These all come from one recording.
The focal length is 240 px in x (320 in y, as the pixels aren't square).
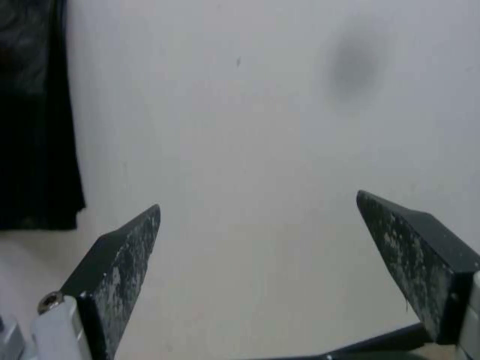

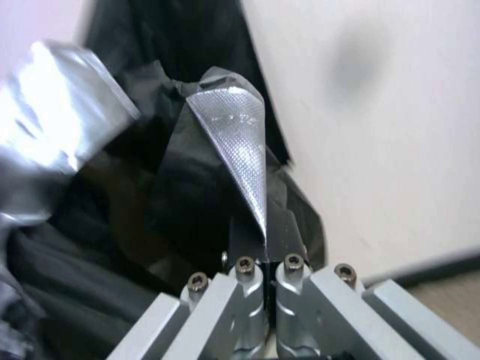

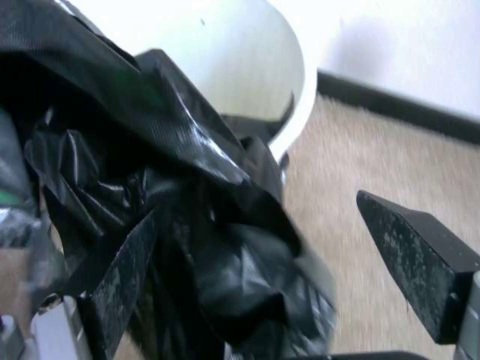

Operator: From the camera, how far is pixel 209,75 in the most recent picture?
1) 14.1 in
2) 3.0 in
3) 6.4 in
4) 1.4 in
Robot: 1)
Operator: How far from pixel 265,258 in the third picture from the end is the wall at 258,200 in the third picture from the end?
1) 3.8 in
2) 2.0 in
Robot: 1)
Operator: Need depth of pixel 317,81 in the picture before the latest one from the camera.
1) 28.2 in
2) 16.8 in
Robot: 2)
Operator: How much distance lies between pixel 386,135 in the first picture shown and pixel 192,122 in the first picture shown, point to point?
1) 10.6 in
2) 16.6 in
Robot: 2)
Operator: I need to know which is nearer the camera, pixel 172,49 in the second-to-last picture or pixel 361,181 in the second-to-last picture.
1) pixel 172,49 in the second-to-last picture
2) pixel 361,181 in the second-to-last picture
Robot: 1)
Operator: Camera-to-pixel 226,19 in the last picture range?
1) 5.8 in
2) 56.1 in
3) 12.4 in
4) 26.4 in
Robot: 3)
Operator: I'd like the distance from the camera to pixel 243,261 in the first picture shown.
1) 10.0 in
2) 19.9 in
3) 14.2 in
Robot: 2)
